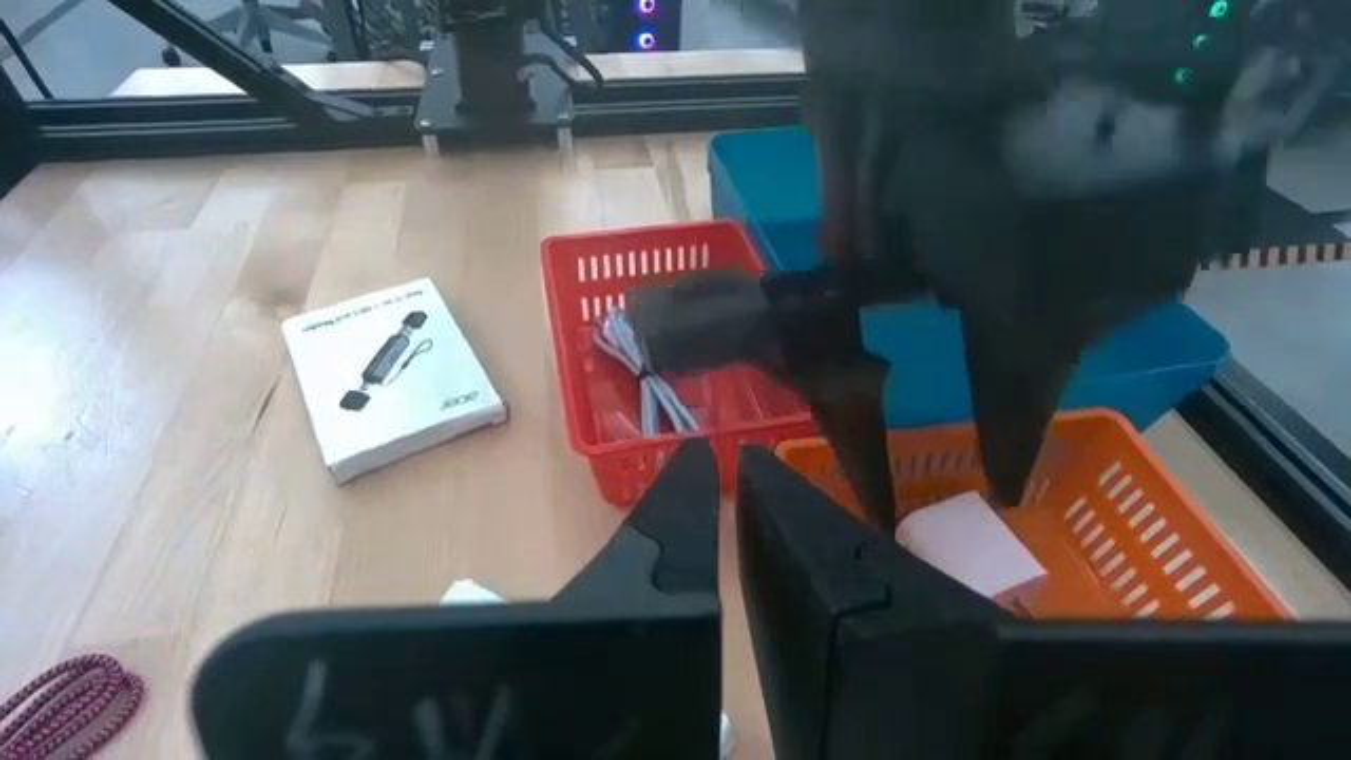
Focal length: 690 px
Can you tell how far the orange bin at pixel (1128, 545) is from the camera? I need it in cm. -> Its depth is about 27.5 cm.
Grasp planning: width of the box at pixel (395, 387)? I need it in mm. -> Close to 85 mm.
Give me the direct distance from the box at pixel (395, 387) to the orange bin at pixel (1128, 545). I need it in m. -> Straight line: 0.339 m.
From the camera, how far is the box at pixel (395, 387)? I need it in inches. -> About 13.6 in from the camera.
